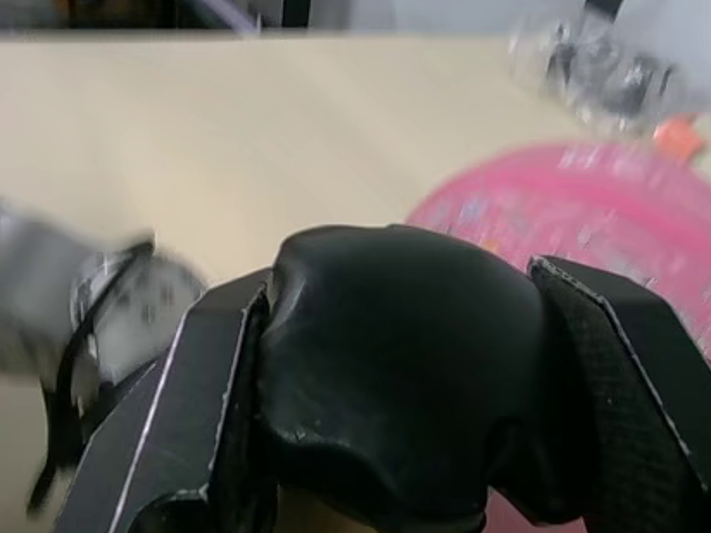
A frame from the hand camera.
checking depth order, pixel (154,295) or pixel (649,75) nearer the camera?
pixel (154,295)
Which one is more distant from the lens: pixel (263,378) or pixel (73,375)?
pixel (73,375)
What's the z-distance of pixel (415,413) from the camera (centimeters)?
6.8cm
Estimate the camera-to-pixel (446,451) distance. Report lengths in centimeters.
6.6cm
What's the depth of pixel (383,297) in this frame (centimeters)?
7.6cm
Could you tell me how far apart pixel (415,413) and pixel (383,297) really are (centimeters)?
1.4cm
